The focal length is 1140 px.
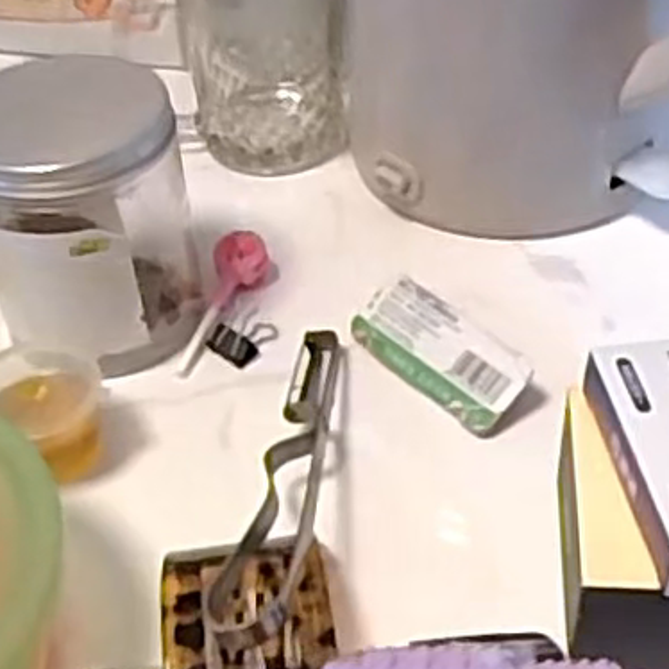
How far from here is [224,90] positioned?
598mm

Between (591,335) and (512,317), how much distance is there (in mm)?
34

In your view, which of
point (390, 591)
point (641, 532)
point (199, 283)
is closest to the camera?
point (641, 532)

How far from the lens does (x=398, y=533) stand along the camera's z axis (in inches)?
15.42

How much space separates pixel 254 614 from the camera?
366 millimetres

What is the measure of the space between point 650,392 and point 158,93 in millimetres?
216

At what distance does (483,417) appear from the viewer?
422mm

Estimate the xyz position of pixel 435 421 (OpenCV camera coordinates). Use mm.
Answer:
(39, 33, 431)

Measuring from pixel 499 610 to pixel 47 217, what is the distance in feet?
0.685

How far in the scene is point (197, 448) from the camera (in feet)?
1.409

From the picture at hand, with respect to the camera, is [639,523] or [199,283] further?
[199,283]

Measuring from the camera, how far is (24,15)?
2.118 ft

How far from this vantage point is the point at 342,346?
46.3 cm

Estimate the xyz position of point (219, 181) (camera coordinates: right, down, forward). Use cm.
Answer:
(-5.6, -7.4, 56.3)

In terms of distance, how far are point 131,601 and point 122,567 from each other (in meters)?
0.015

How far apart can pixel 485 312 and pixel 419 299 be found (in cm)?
4.1

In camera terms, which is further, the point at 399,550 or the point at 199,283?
the point at 199,283

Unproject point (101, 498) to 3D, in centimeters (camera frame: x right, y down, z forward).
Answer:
(-8.4, 6.0, 41.3)

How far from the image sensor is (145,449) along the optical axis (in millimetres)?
430

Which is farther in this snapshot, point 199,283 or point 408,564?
point 199,283

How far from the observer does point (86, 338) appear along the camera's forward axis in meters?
0.439

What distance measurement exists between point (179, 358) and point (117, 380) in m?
0.026

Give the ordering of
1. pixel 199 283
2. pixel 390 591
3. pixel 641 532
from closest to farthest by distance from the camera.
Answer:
pixel 641 532 < pixel 390 591 < pixel 199 283
